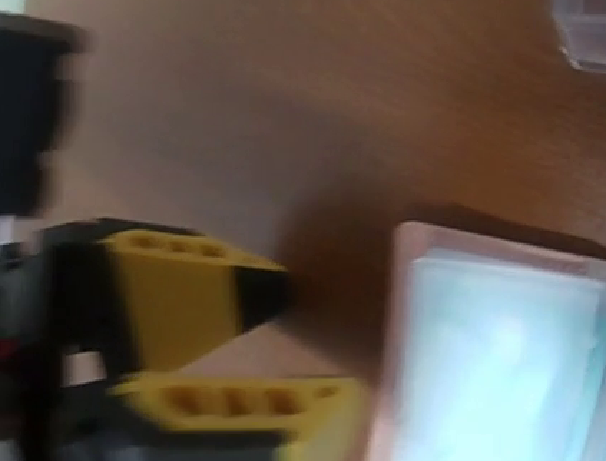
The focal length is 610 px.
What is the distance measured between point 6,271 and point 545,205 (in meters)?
0.152

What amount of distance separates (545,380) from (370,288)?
67mm

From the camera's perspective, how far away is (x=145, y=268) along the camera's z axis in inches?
7.55

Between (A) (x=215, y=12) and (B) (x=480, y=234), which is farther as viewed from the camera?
(A) (x=215, y=12)

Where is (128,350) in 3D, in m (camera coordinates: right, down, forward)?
(-0.059, 0.041, 0.198)

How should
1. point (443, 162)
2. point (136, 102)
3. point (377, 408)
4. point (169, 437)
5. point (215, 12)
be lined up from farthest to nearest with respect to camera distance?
point (136, 102) → point (215, 12) → point (377, 408) → point (443, 162) → point (169, 437)

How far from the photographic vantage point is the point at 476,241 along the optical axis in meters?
0.157

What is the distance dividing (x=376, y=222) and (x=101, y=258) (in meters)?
0.088

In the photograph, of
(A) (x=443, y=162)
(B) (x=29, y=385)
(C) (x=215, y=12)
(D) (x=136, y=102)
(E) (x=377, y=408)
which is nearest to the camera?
(B) (x=29, y=385)

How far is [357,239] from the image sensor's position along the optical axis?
0.631 ft

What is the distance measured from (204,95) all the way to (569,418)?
7.60 inches

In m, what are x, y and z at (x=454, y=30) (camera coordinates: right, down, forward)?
(0.043, -0.053, 0.155)

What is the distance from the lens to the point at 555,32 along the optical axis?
0.433 feet

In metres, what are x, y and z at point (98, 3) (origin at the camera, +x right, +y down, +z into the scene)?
(-0.122, -0.139, 0.335)

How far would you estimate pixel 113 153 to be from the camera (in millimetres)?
329

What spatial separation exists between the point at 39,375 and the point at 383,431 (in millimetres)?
108

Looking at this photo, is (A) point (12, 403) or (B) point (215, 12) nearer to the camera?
(A) point (12, 403)

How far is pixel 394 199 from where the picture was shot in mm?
179

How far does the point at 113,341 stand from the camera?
0.196 meters

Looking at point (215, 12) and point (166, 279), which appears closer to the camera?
point (166, 279)

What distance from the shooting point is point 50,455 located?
124 millimetres

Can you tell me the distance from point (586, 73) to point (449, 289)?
0.230ft

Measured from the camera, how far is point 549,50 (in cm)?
13.4
